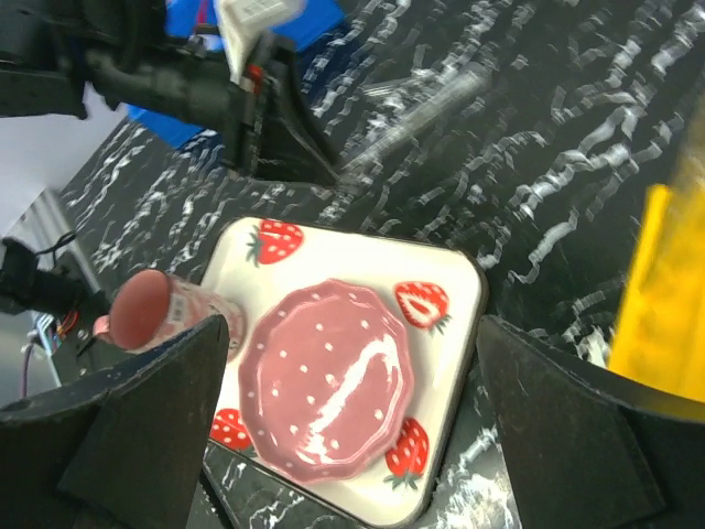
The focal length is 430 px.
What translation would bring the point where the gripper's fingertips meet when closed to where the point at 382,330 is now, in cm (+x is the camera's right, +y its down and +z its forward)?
(2.7, 4.0, 27.5)

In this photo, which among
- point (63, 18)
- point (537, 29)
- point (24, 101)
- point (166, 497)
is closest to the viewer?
point (166, 497)

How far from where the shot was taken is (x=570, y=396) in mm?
84

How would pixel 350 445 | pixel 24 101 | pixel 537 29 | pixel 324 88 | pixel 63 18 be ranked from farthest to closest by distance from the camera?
pixel 324 88
pixel 537 29
pixel 350 445
pixel 24 101
pixel 63 18

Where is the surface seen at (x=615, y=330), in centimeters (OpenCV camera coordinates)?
(21.3, 5.0, 35.3)

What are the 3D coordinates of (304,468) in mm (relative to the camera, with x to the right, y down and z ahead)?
(-49, 187, 403)

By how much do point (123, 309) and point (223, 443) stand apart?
175 mm

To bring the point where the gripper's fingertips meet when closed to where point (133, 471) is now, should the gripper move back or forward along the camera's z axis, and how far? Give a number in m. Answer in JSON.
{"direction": "back", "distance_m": 0.063}

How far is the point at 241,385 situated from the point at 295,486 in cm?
11.6

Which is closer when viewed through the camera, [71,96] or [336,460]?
[71,96]

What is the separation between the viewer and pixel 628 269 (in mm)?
365

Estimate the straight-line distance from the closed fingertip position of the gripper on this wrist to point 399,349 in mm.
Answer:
267

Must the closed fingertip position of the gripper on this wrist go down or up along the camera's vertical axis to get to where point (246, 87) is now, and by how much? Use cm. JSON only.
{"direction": "up", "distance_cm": 14.7}

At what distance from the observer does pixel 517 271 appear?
0.404 meters

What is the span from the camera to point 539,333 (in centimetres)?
37.7

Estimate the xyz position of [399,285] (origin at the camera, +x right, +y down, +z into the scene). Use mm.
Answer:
(44, 17, 445)

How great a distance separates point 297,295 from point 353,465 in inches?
7.10

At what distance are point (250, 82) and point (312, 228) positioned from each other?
0.731 feet

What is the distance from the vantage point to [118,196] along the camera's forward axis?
72.4 cm

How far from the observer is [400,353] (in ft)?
1.325

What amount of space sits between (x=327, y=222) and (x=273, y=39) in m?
0.233

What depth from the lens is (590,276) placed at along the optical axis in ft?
1.232

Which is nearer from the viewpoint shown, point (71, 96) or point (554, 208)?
point (71, 96)

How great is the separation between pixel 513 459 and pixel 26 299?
2.222 ft

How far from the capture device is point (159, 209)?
665 millimetres

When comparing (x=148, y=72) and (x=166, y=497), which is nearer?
(x=166, y=497)

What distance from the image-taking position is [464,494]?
1.176 feet
